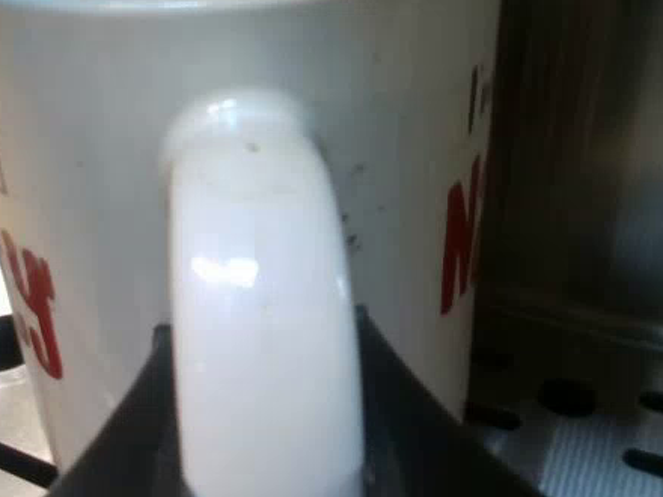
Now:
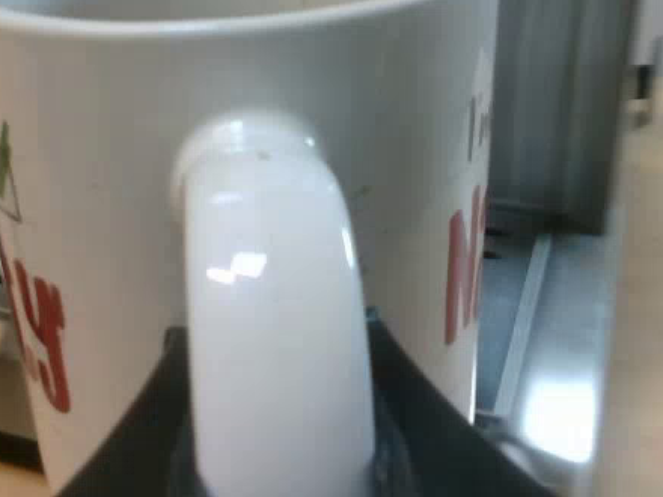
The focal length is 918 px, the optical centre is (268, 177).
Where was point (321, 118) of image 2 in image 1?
moved
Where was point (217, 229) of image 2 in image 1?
moved
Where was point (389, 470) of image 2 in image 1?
on the gripper
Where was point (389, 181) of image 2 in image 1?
moved
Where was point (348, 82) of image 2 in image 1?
moved
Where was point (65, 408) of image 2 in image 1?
moved
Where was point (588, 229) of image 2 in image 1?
out of view
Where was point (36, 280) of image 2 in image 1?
moved
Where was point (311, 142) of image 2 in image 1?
moved
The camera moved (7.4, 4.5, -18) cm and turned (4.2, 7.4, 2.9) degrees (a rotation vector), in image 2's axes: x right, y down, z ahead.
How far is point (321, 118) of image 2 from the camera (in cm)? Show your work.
Match in image 1: it moved, so can't triangulate
Depth by eye ≈ 12.2 cm
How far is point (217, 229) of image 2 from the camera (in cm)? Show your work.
Match in image 1: it moved, so can't triangulate
Depth by eye ≈ 9.2 cm
